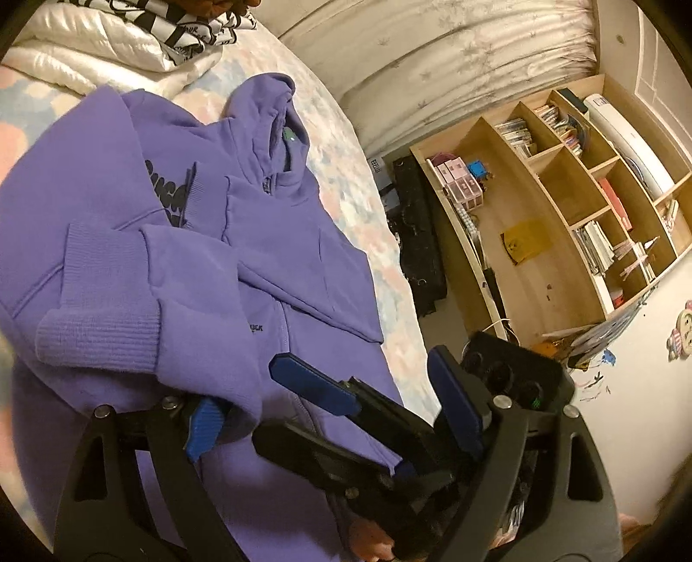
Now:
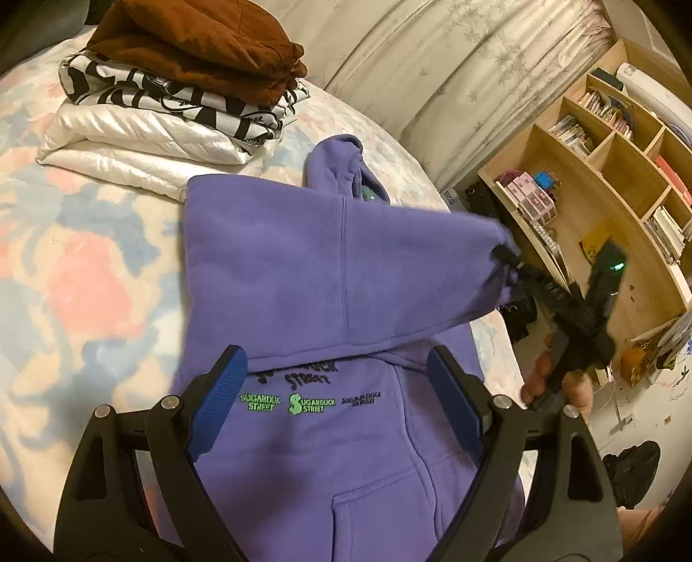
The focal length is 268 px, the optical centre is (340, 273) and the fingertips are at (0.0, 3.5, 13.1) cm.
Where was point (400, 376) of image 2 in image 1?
[288, 315]
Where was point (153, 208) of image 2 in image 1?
[70, 106]
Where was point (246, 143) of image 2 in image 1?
[174, 51]
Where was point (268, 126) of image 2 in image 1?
[200, 38]
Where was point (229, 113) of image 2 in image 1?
[167, 19]
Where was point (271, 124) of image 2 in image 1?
[204, 37]
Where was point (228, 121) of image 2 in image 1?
[164, 27]
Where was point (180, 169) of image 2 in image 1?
[104, 69]
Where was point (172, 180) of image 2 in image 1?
[94, 79]
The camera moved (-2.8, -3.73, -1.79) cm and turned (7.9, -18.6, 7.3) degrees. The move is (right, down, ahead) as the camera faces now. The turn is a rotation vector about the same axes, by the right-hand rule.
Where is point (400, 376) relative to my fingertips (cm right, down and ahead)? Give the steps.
Match in image 1: (288, 315)
Lens distortion: too large to triangulate
Estimated depth ≈ 30.1 cm
Right of the camera ≈ 7.3 cm
Down from the camera ≈ 12.5 cm
From the fingertips = (right, down, depth) − fingertips = (7.3, 12.5, 30.1) − (0.0, 3.5, 13.1) = (7.3, 9.0, 17.0) cm
Would the fingertips close on that exact spot? no
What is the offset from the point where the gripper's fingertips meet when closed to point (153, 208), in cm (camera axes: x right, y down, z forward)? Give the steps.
Match in image 1: (70, 106)
Lens distortion: too large to triangulate
Estimated depth ≈ 21.5 cm
Right of the camera ≈ -18.7 cm
Down from the camera ≈ -6.5 cm
From the fingertips = (right, down, depth) − fingertips = (-18.7, -6.5, 21.5) − (0.0, 3.5, 13.1) = (-18.7, -10.0, 8.4) cm
Would the fingertips close on that exact spot? no
